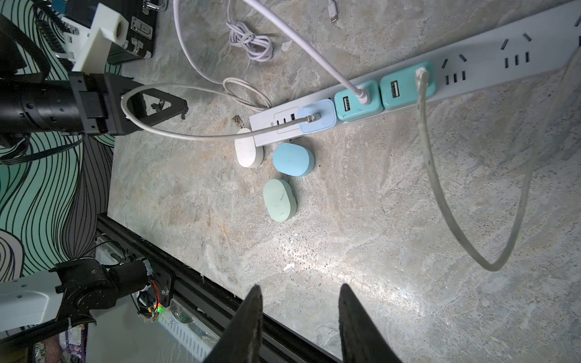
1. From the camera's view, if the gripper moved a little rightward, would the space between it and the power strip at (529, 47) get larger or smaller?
smaller
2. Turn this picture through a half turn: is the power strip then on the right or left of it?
left
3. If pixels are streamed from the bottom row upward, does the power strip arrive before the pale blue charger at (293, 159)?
no
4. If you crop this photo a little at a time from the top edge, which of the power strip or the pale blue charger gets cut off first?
the power strip
